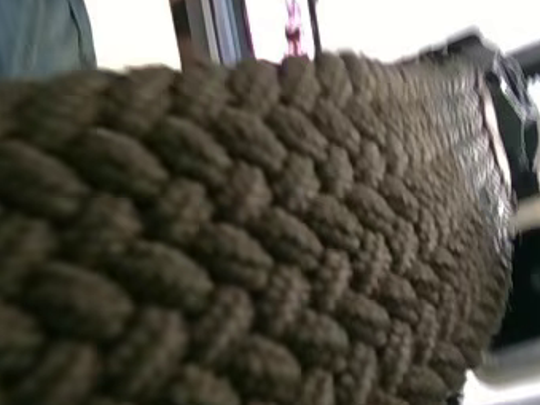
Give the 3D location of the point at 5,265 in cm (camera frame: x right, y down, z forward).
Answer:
(-1.7, 0.4, 4.2)

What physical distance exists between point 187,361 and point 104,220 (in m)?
0.012

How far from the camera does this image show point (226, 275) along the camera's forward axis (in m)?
0.050

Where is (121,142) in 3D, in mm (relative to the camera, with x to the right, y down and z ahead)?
(-11, -5, 49)

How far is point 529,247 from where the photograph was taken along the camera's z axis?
0.187 meters

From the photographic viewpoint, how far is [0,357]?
0.132 feet

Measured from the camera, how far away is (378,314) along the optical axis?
0.205 ft

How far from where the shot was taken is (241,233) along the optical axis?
1.99 inches

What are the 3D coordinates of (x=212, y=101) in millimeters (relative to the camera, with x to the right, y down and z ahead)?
(-5, -9, 53)

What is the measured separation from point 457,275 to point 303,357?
0.031m

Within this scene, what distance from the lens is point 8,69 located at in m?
0.227

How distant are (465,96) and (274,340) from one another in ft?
0.188

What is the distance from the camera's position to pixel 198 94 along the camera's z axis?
52 mm

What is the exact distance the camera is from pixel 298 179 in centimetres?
5.5

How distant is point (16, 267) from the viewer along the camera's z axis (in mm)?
42
